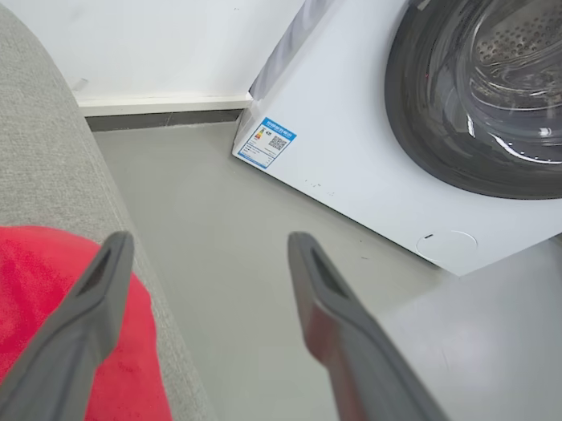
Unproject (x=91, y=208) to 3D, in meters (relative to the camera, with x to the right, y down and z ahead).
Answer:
(-0.105, -0.002, 0.203)

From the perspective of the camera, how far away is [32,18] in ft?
1.373

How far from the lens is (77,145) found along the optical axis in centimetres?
22.7

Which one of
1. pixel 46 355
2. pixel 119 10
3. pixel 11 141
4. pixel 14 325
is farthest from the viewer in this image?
pixel 119 10

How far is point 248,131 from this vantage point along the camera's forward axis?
723 millimetres

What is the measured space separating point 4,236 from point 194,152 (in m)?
0.591

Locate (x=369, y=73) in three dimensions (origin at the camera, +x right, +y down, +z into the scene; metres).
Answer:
(0.126, -0.201, 0.608)

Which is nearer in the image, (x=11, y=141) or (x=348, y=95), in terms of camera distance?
(x=11, y=141)

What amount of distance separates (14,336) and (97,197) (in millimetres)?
112

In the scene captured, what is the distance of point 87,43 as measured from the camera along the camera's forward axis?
1.596 feet

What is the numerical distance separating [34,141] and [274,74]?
0.538 meters

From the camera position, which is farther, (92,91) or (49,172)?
(92,91)

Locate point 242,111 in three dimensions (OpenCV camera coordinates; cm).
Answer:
(-7.8, -20.0, 78.5)

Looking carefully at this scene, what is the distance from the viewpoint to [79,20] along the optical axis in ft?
1.495

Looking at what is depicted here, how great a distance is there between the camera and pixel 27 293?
0.387 feet

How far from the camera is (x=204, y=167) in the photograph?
0.692 metres

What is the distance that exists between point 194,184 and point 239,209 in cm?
9.0

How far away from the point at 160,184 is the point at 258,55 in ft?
0.959

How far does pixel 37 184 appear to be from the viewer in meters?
0.185

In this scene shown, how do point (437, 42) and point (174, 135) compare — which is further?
point (174, 135)

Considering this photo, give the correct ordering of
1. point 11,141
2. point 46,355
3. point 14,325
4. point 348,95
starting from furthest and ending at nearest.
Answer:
1. point 348,95
2. point 11,141
3. point 14,325
4. point 46,355

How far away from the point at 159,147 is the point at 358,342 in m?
0.638

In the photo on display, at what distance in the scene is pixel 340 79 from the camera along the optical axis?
616mm
